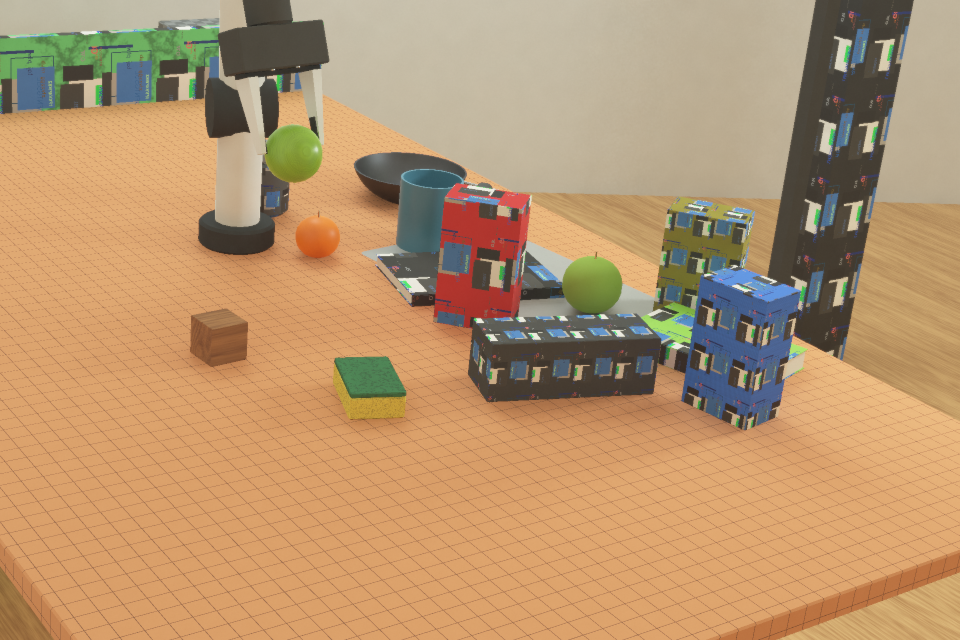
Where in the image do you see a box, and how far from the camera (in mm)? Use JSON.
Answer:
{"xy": [699, 247], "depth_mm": 2095}

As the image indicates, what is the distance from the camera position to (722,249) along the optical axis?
2.086 metres

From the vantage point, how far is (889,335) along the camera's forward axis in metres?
4.229

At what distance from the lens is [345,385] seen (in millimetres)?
1783

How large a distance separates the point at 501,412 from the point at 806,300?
7.121 feet

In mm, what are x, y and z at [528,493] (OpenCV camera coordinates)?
(50, 180, 1652)

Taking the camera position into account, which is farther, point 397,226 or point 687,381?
point 397,226

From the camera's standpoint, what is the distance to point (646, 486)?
1691 mm

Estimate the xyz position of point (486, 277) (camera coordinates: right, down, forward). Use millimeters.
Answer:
(8, -54, 2016)

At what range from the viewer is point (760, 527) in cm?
163.2

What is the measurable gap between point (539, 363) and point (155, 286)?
55.3 centimetres

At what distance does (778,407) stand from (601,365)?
0.215m

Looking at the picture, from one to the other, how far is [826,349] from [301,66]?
93.68 inches

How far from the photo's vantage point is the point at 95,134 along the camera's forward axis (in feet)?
8.773

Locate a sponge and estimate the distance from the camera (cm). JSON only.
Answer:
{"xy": [369, 387], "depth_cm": 177.6}

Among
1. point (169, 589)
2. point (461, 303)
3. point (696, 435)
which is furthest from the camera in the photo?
point (461, 303)

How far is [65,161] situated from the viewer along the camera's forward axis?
252.5cm

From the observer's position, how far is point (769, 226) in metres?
4.999

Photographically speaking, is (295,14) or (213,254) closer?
(213,254)
